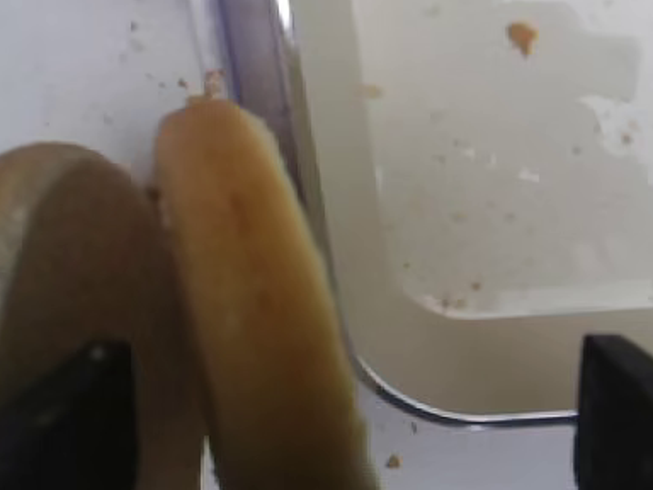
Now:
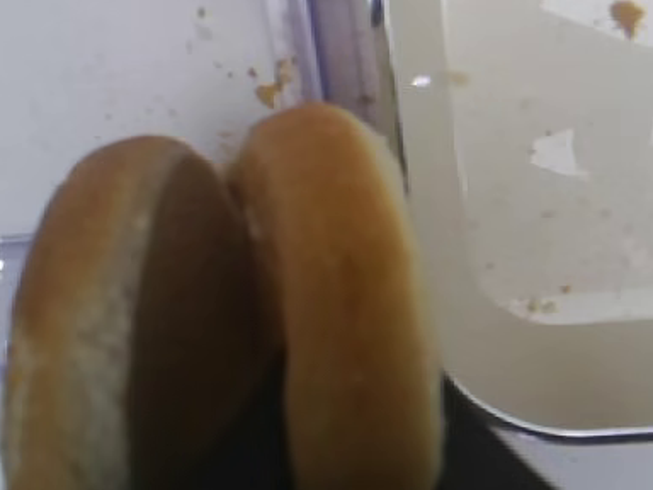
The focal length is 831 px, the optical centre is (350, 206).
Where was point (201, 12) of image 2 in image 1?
[133, 26]
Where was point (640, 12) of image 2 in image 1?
[533, 34]
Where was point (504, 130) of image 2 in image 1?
[415, 139]
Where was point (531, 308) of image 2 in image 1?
[445, 304]
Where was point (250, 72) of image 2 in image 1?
[181, 82]
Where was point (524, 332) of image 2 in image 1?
[438, 326]
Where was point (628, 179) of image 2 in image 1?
[530, 185]
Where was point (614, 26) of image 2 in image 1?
[511, 46]
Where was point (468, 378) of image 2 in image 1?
[380, 367]
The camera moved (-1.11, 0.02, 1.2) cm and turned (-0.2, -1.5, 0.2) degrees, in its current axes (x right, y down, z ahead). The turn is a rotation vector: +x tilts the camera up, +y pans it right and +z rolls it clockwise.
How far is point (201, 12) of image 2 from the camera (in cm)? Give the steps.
In image 1: (133, 26)
Lens distortion: small
With the camera's turn undone = (133, 26) rotated by (0.2, 1.5, -0.2) degrees = (155, 25)
Disparity in x = 155 − 201 = -46 px
Pixels from centre = 155 − 350 = -195 px
Depth = (focal length × move right − pixels from centre × move ahead) / disparity = (831 × (-1.11) − (-195) × 1.2) / (-46) = (-922.41 − (-234)) / (-46) = -688.41 / (-46) = 15.0 cm
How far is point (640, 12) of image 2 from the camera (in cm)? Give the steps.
In image 1: (533, 34)
Lens distortion: small
With the camera's turn undone = (533, 34) rotated by (0.2, 1.5, -0.2) degrees = (555, 29)
Disparity in x = 555 − 640 = -85 px
Pixels from centre = 555 − 350 = 205 px
Depth = (focal length × move right − pixels from centre × move ahead) / disparity = (831 × (-1.11) − 205 × 1.2) / (-85) = (-922.41 − 246) / (-85) = -1168.41 / (-85) = 13.7 cm
